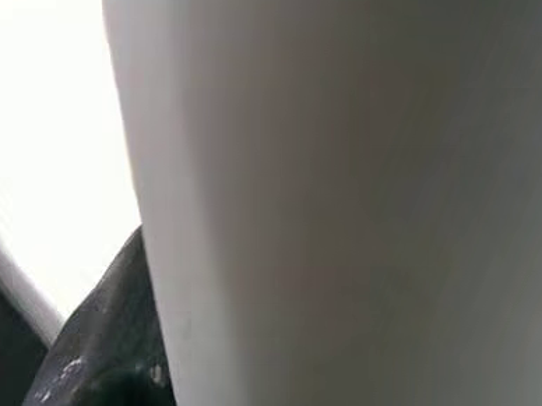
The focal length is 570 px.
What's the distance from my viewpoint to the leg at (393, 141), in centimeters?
Looks like 4.9 cm.
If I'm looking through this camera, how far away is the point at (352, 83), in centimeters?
Around 4.7 cm.
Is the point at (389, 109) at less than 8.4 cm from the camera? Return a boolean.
true
